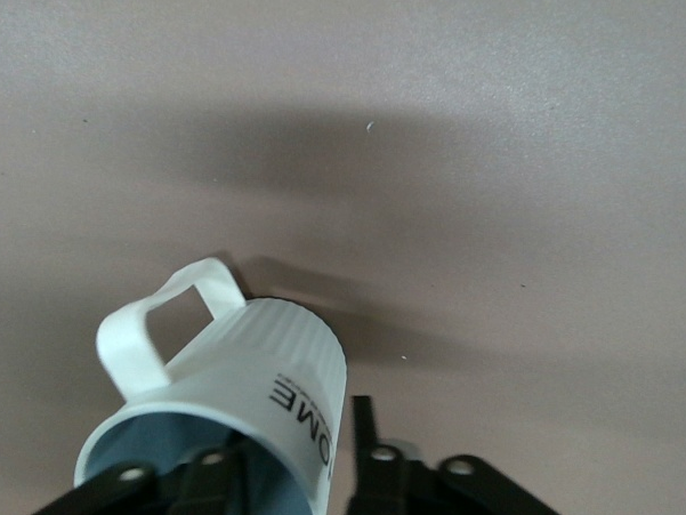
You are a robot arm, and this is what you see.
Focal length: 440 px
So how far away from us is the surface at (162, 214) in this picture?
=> ~215 millimetres
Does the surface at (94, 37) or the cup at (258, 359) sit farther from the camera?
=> The surface at (94, 37)
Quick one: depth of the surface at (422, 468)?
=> ~118 millimetres
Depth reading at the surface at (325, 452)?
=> ~160 millimetres
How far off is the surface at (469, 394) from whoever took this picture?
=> ~219 millimetres
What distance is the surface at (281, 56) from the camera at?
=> ~185 millimetres
